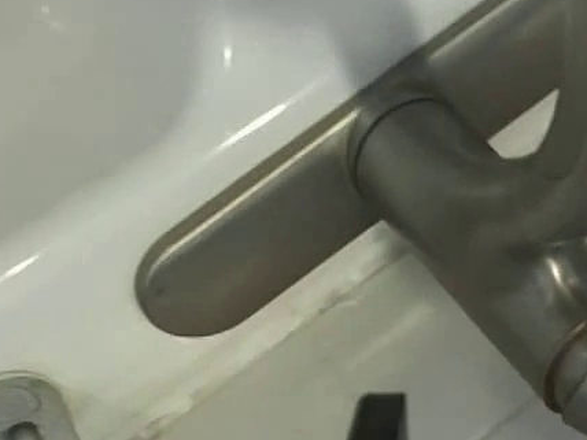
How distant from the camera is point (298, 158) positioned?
431mm

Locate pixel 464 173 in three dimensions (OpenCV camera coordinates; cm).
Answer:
(6.2, -1.7, 36.2)

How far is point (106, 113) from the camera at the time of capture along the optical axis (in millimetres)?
398

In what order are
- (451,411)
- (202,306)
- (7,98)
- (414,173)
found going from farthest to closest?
(7,98), (202,306), (451,411), (414,173)

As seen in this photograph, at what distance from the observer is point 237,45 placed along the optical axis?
40.3 centimetres

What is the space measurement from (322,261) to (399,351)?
5.5cm

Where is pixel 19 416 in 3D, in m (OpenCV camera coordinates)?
(-0.106, 0.079, 0.425)

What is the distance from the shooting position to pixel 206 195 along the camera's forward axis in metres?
0.432

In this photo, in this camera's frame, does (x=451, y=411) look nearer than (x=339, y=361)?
Yes

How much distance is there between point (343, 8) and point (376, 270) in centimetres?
13.9

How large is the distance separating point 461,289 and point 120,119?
0.143 m

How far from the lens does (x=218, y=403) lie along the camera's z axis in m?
0.489

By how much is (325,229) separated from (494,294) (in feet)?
0.408

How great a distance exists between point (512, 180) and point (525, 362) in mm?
70

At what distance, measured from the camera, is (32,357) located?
443 millimetres

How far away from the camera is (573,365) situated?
1.049ft

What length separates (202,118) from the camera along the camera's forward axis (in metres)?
0.413

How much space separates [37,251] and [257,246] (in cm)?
8.7

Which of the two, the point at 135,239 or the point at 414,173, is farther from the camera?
the point at 135,239

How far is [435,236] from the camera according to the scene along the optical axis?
0.375 m

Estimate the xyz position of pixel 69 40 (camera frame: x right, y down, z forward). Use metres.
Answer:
(-0.099, -0.081, 0.497)

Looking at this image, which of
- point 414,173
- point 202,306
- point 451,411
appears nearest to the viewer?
point 414,173
